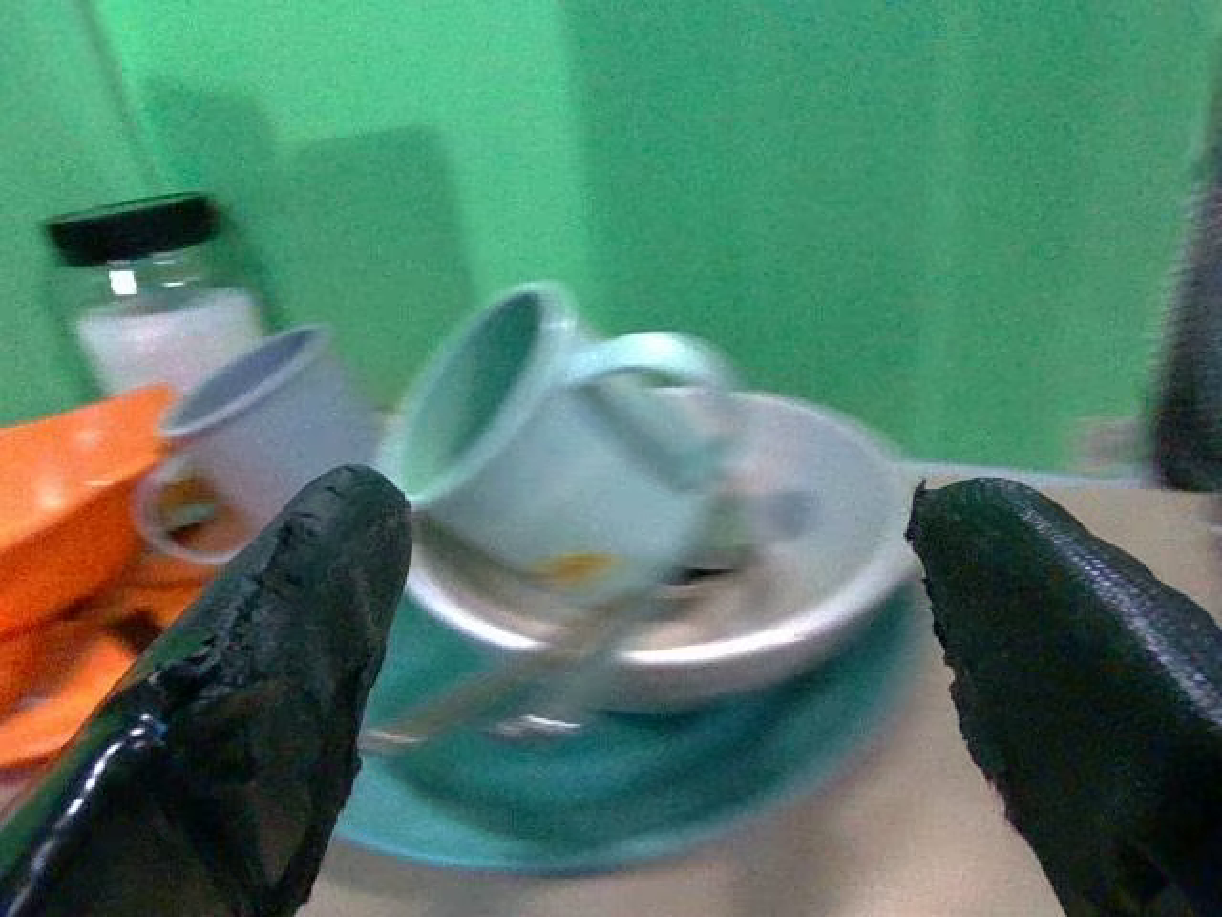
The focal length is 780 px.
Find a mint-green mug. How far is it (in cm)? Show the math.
Location: (537, 444)
Endpoints: (502, 564), (628, 335)
Size in pixels = sqrt((628 - 502)^2 + (564 - 335)^2) = 261 px
Physical size: about 7.2 cm
Distance from the camera = focal length * physical size / size in pixels = 780 * 7.2 / 261 = 21.5 cm
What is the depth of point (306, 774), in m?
0.070
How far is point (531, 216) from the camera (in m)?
0.409
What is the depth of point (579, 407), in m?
0.211
